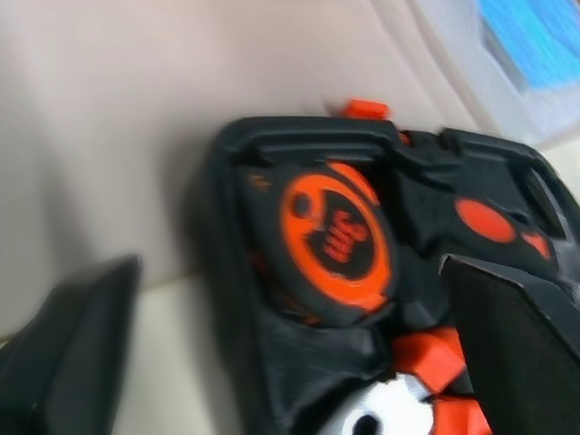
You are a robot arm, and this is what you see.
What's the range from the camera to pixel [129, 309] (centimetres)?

9.4

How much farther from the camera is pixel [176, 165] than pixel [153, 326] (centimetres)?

2.9

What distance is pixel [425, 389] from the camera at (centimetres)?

15.5

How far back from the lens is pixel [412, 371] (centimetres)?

15.5

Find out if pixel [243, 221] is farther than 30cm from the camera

no

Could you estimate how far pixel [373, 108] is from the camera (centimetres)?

23.6

